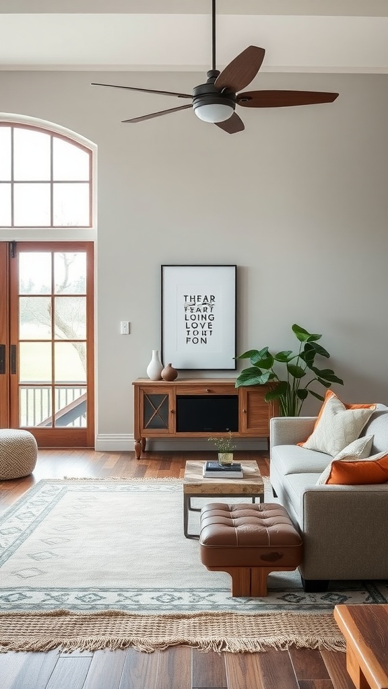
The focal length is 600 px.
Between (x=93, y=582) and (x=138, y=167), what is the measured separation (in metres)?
4.18

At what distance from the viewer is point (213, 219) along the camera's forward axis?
5922 millimetres

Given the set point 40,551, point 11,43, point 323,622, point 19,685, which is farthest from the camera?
point 11,43

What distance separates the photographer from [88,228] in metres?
6.03

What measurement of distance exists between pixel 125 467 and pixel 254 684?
132 inches

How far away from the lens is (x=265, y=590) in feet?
9.09

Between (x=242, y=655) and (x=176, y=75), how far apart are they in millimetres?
5269

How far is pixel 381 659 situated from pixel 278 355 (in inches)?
150

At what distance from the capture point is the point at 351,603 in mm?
2705

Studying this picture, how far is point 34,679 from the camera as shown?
2145 mm

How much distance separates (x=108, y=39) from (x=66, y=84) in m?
0.82

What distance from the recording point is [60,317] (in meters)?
6.09

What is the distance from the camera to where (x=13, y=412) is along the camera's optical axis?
6.08 meters

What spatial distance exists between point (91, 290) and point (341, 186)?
2699mm

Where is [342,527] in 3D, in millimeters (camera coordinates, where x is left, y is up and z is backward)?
(-687, -849, -2758)

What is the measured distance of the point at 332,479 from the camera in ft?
9.43

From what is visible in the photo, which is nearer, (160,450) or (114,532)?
(114,532)

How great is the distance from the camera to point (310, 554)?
9.05 feet

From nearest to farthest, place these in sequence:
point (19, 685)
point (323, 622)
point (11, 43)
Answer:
point (19, 685), point (323, 622), point (11, 43)

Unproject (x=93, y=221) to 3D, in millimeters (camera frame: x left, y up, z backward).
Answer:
(1013, 1244, -6035)

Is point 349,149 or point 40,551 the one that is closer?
point 40,551

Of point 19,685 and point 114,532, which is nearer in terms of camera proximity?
point 19,685

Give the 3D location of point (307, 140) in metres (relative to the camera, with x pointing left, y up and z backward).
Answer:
(-1.12, 2.02, -5.88)
